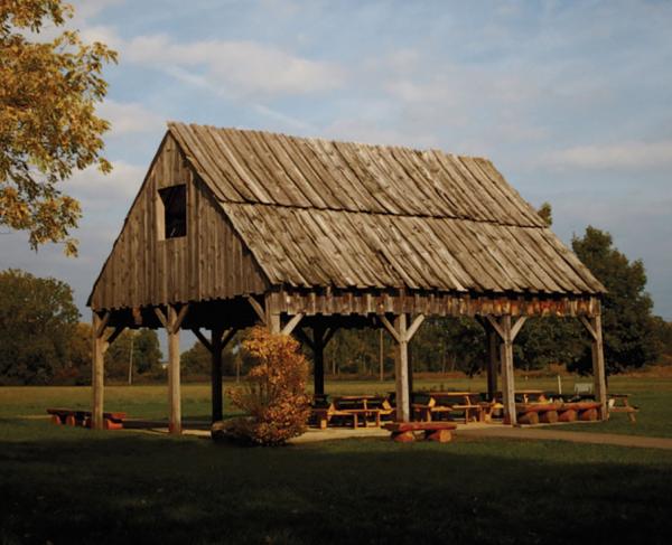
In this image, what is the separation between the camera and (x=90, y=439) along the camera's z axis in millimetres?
25281

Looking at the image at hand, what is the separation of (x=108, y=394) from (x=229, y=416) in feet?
115

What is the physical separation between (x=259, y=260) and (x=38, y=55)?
7814 millimetres

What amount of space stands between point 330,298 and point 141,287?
7161mm

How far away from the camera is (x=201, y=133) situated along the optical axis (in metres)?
29.2

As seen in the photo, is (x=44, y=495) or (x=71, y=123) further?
(x=71, y=123)

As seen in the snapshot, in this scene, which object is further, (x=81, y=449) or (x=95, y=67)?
(x=95, y=67)

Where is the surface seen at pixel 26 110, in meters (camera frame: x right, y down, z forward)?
(-7.84, -4.11, 25.08)

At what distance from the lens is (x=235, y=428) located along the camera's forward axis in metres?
23.2

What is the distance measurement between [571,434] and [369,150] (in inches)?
499

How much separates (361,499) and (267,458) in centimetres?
666

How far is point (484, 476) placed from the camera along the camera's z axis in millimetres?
15398

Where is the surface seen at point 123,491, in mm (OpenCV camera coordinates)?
(-2951, 3052, 13773)

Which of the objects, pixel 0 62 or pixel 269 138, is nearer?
pixel 0 62

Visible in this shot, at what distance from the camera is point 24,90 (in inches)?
982

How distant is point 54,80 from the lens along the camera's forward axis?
25.3m

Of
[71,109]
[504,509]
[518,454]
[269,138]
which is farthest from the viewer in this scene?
[269,138]

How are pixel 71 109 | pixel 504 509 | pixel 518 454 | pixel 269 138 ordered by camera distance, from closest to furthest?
1. pixel 504 509
2. pixel 518 454
3. pixel 71 109
4. pixel 269 138

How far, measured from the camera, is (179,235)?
33500mm

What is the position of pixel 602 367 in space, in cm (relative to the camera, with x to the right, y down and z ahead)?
(851, 305, 3170)

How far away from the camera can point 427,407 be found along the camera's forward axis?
28.5 metres

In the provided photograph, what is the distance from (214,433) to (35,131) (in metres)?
8.83

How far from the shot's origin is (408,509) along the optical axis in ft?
40.0
